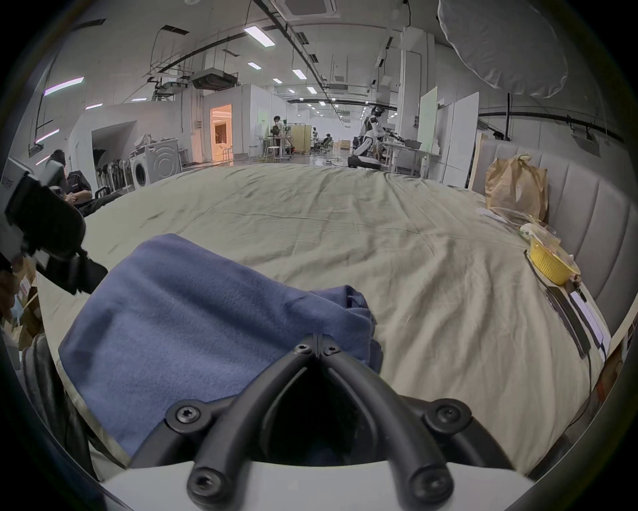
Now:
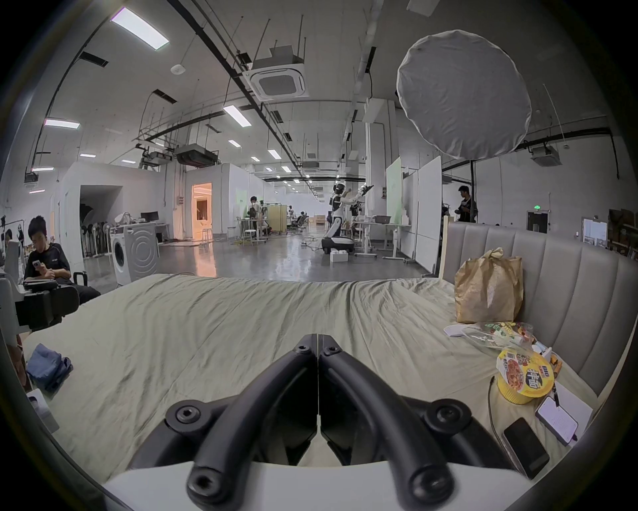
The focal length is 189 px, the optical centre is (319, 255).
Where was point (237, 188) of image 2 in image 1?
[258, 108]
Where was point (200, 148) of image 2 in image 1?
[218, 71]
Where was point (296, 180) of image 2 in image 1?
[322, 102]
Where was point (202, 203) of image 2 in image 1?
[221, 128]
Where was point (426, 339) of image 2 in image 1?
[461, 209]
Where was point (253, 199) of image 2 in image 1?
[276, 118]
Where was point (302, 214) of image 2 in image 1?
[328, 136]
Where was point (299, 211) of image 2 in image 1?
[324, 133]
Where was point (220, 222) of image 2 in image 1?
[241, 142]
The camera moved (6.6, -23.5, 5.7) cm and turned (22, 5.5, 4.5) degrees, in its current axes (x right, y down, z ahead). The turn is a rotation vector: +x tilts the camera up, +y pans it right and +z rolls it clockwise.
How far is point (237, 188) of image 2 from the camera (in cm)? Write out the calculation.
In image 1: (258, 108)
Lens distortion: too large to triangulate
Estimated depth ≈ 671.0 cm
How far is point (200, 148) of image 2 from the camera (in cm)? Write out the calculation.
In image 1: (218, 71)
Lens distortion: too large to triangulate
Estimated depth ≈ 505.9 cm
